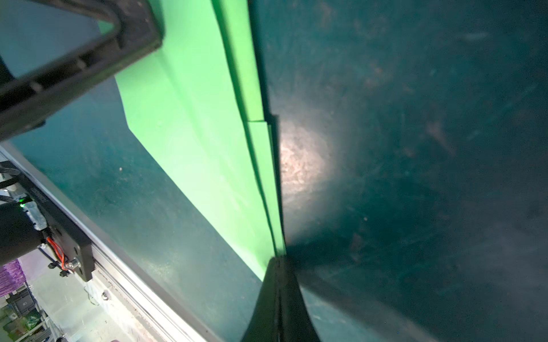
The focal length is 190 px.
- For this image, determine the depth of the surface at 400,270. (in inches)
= 2.8
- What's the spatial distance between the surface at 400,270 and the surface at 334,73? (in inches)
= 2.8
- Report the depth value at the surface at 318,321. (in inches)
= 3.8
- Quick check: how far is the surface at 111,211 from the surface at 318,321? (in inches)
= 7.0
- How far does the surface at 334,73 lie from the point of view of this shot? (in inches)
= 2.4
